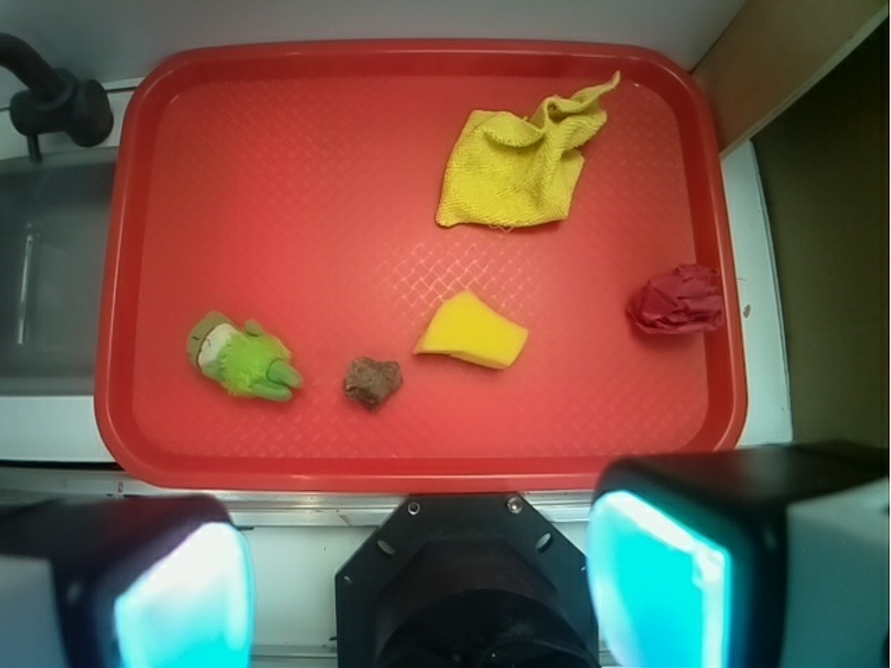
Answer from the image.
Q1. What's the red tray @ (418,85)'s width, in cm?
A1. 40.3 centimetres.

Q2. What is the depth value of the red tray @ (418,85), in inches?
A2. 12.4 inches.

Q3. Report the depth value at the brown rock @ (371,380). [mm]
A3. 259 millimetres.

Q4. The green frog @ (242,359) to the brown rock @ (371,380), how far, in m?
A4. 0.074 metres.

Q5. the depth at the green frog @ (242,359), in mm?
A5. 258 millimetres.

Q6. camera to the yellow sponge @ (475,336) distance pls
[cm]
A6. 26.6 centimetres.

